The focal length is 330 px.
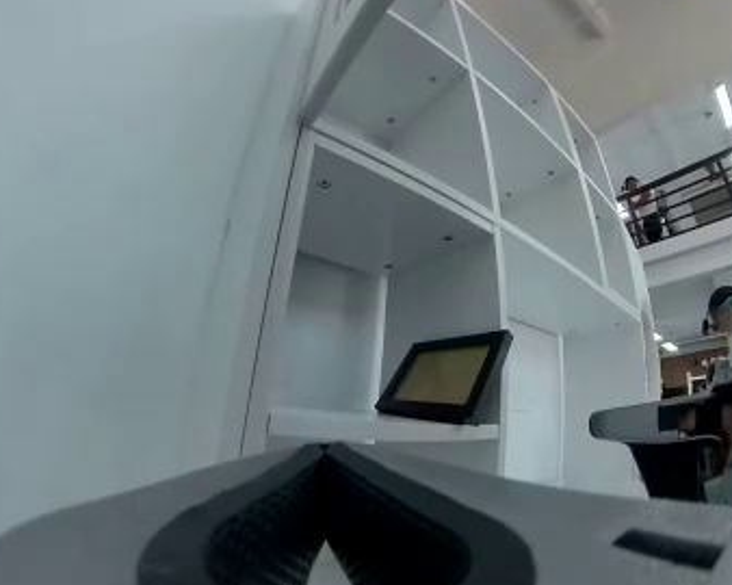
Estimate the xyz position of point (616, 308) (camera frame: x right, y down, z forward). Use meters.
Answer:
(0.590, 0.039, 0.693)

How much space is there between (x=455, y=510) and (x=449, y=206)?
34.2cm

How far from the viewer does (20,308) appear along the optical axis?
10.92 inches

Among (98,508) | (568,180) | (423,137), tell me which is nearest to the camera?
(98,508)

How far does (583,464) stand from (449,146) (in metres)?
0.913

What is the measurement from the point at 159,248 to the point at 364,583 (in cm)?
45.2

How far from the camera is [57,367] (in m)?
0.295

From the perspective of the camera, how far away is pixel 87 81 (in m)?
0.360

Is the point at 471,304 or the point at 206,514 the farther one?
the point at 471,304

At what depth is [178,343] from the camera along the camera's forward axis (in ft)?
1.278

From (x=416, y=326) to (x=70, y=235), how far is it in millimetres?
510

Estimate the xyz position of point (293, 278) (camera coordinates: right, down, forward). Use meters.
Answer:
(-0.113, -0.022, 0.501)

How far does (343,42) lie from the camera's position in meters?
0.200

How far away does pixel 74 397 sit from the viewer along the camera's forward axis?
300 mm

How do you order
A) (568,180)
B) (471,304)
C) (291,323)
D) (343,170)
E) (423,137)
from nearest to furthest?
(343,170)
(471,304)
(291,323)
(423,137)
(568,180)

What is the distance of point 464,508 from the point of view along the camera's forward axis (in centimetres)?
6.9

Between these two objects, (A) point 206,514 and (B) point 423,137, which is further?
(B) point 423,137

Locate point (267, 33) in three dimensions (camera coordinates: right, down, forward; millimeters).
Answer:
(-194, -559, 568)

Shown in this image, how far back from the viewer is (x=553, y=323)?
2.770 ft

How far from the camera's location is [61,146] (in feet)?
1.089

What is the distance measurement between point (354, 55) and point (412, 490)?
0.856 ft

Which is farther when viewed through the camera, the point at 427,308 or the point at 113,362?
the point at 427,308

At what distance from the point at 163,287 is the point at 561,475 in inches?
43.51
